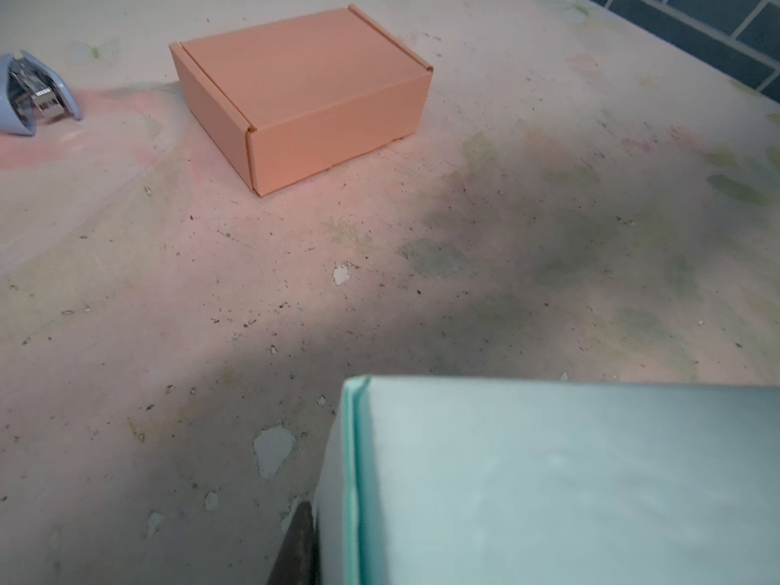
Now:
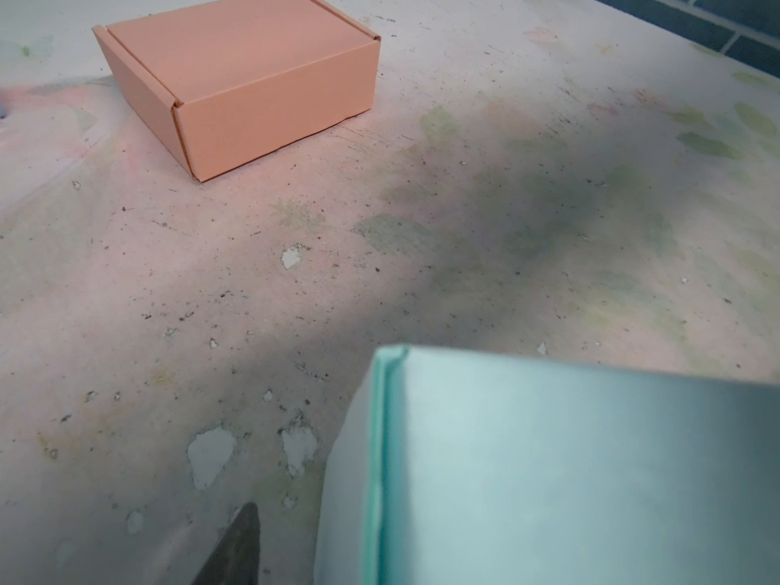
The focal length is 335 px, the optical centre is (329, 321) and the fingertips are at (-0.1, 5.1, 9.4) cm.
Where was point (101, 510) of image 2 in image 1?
[183, 488]
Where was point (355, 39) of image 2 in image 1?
[411, 69]
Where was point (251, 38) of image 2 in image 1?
[314, 63]
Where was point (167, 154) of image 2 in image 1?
[228, 166]
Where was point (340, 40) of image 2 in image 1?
[397, 69]
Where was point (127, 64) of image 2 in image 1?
[203, 85]
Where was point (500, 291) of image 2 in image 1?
[529, 321]
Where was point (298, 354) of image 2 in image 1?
[347, 366]
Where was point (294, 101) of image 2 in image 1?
[350, 126]
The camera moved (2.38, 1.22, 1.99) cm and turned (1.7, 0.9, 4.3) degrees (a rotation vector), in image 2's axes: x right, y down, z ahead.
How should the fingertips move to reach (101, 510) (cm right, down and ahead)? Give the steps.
Match in image 1: (183, 488)
Lens distortion: small
With the camera's turn undone = (183, 488) rotated by (-1.7, -0.9, -4.3) degrees = (188, 513)
Parallax in x = 188 - 101 = 87 px
Pixels from centre = 188 - 329 = -141 px
Depth = (focal length × move right - pixels from centre × move ahead) / parallax = (335 × 2.38 - (-141) × 1.99) / 87 = (797.3 - (-280.59)) / 87 = 1077.89 / 87 = 12.4 cm
Right of the camera ≈ -8.4 cm
Down from the camera ≈ 6.5 cm
From the fingertips = (right, down, depth) - fingertips = (-8.4, 6.5, 12.4) - (-0.1, 5.1, 9.4) = (-8.3, 1.4, 3.0) cm
If I closed now, would that point be between the fingertips? no
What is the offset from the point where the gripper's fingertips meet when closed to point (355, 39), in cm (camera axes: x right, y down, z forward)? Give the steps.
Match in image 1: (411, 69)
Lens distortion: small
With the camera's turn undone = (411, 69) rotated by (-1.7, -0.9, -4.3) degrees = (385, 80)
Parallax in y = 80 - 39 = 41 px
Pixels from centre = 80 - 321 = -241 px
Depth = (focal length × move down - pixels from centre × move ahead) / parallax = (335 × 1.22 - (-241) × 1.99) / 41 = (408.7 - (-479.59)) / 41 = 888.29 / 41 = 21.7 cm
Right of the camera ≈ 1.7 cm
Down from the camera ≈ -17.1 cm
From the fingertips = (right, down, depth) - fingertips = (1.7, -17.1, 21.7) - (-0.1, 5.1, 9.4) = (1.8, -22.2, 12.3) cm
If I closed now, would that point be between the fingertips? no
